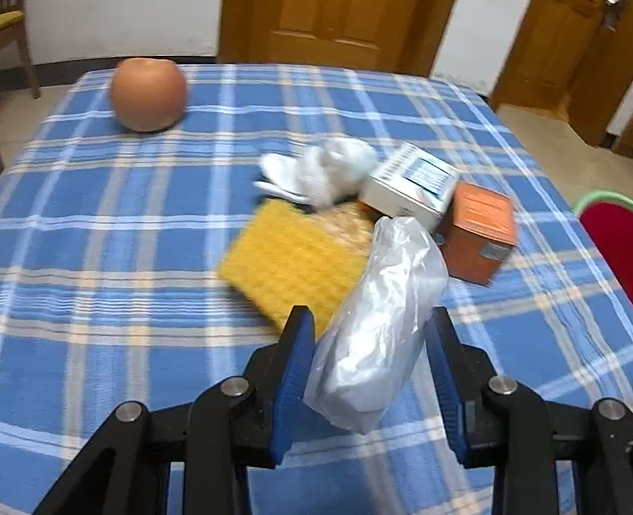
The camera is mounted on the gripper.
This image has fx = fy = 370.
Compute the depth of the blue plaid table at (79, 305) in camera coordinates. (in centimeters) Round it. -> It's roughly 19 centimeters from the lens.
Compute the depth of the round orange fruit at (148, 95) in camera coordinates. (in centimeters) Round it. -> It's roughly 26 centimeters from the lens.
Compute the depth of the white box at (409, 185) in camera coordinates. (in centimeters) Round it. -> It's roughly 22 centimeters from the lens.
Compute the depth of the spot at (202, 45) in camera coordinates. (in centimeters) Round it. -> It's roughly 135 centimeters from the lens.
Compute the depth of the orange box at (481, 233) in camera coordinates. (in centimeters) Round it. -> It's roughly 21 centimeters from the lens.
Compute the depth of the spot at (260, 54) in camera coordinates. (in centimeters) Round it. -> It's roughly 161 centimeters from the lens.
